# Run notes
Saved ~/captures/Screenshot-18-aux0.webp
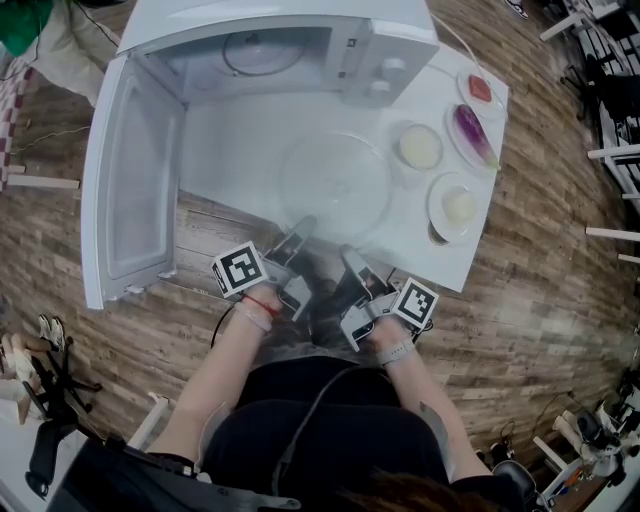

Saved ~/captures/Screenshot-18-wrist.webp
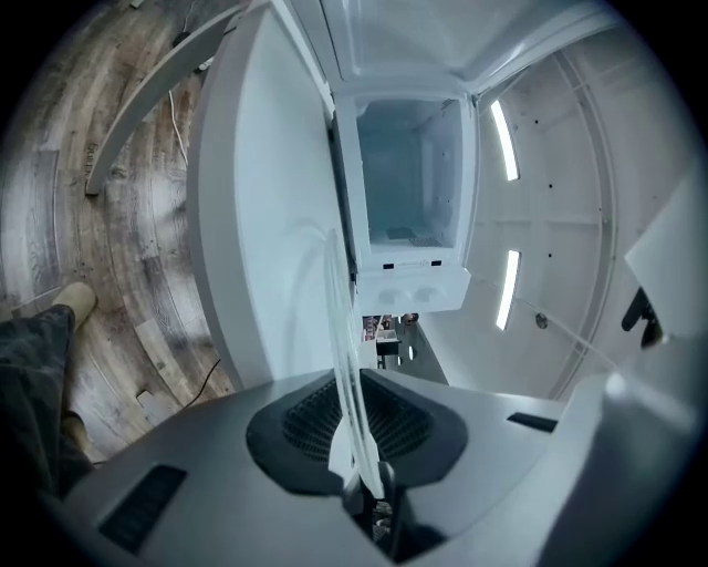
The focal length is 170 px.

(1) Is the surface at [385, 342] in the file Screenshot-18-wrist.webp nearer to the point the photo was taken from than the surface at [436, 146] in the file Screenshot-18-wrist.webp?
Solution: no
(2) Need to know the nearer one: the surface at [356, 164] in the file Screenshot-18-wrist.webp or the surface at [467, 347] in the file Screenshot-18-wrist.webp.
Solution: the surface at [356, 164] in the file Screenshot-18-wrist.webp
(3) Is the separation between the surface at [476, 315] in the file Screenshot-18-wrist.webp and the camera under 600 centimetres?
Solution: yes
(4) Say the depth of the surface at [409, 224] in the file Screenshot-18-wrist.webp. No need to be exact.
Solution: about 47 centimetres
